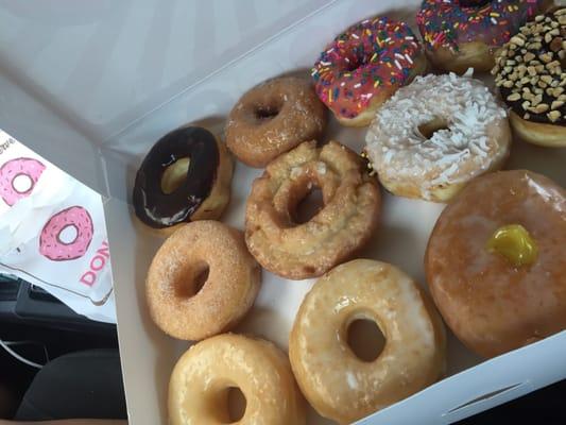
the chocolate frosted donut @ (183, 179) range from camera	711 millimetres.
the chocolate frosted donut @ (183, 179)_width	77 millimetres.
measured depth of the rainbow sprinkle donut @ (366, 68)	634 millimetres.
